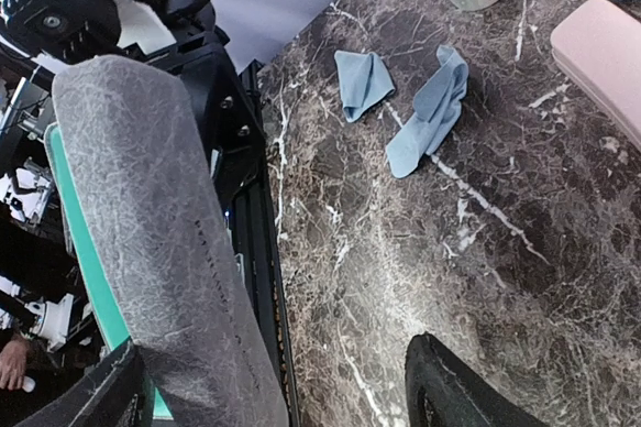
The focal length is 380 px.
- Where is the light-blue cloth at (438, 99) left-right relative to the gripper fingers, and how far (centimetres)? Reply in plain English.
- With respect to the gripper tips, the lateral displacement of the light-blue cloth at (438, 99) is 14 centimetres right.
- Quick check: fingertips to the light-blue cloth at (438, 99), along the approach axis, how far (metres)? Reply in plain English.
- The remaining forward travel before the fingers are even with the light-blue cloth at (438, 99) is 0.24 metres.
